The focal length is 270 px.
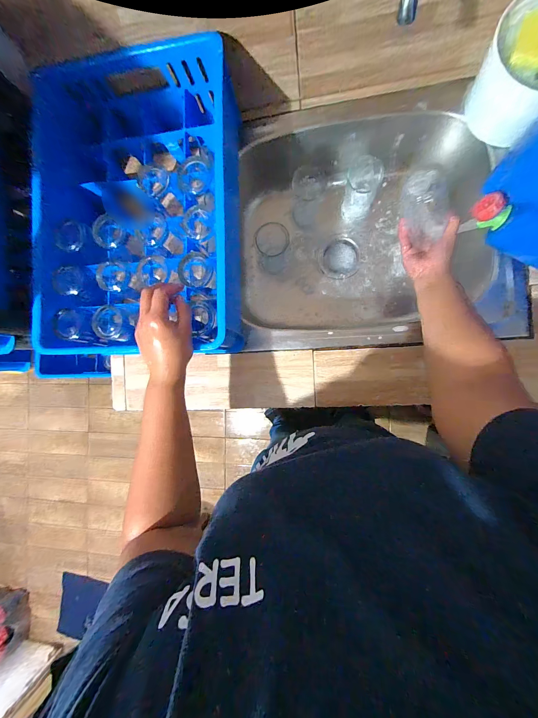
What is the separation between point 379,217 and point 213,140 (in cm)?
43.3

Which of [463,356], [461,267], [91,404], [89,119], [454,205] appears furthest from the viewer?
[91,404]

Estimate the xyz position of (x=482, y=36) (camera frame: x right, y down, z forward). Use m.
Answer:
(0.346, -0.521, 0.444)

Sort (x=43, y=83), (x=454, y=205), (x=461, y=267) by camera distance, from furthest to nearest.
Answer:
(x=461, y=267)
(x=454, y=205)
(x=43, y=83)

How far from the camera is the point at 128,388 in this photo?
0.605 meters

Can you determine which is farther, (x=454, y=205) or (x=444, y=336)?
(x=454, y=205)

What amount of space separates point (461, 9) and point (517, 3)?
71mm

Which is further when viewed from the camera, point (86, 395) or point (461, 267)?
point (86, 395)

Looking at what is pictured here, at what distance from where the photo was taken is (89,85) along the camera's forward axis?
48.3 centimetres

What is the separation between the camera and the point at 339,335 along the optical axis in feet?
1.722

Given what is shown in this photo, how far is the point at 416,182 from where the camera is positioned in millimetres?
431

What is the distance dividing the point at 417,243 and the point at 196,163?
0.423 meters

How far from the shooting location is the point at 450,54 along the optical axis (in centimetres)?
47.5

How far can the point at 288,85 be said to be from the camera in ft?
1.679

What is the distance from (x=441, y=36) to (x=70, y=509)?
2399 millimetres

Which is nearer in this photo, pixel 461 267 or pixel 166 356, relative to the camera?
pixel 166 356

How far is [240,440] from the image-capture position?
1.455 m

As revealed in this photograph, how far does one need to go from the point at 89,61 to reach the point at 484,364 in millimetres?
782

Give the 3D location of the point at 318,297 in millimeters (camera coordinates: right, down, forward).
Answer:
(124, -153, 689)

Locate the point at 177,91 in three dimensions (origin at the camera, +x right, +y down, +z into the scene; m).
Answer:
(-0.165, -0.482, 0.495)

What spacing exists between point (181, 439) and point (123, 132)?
59.5 cm

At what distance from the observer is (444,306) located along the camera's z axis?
427 mm

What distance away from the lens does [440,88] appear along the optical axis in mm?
510
